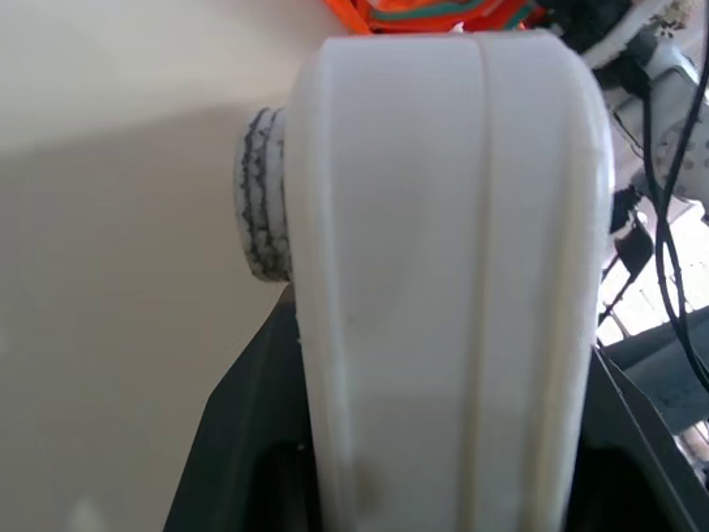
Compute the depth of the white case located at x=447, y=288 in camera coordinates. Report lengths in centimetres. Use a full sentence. The estimated depth of the white case located at x=447, y=288 from the camera is 5.7 cm.
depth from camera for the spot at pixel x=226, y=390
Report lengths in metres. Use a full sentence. Looking through the camera, the spot at pixel x=226, y=390 is about 0.068 m away.
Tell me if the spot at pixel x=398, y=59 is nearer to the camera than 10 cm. Yes.
